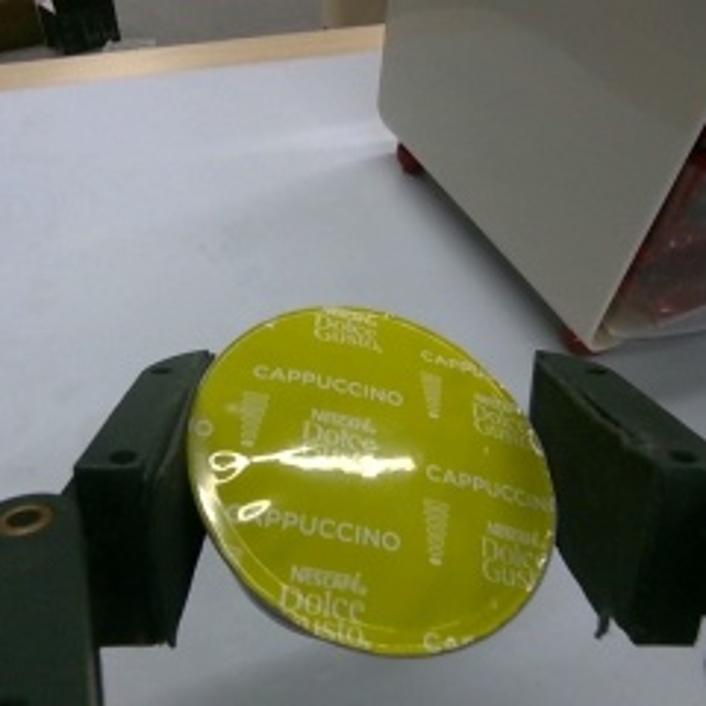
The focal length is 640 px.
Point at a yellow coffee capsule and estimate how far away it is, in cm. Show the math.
Position in the image: (369, 478)
Endpoints: (192, 482), (548, 482)
Apparent size = 548 - 192 = 356 px
Physical size ~ 4.9 cm
Distance from the camera = focal length * physical size / apparent size = 640 * 4.9 / 356 = 8.8 cm
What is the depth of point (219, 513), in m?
0.078
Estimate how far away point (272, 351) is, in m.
0.091
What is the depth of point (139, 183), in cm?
28.2
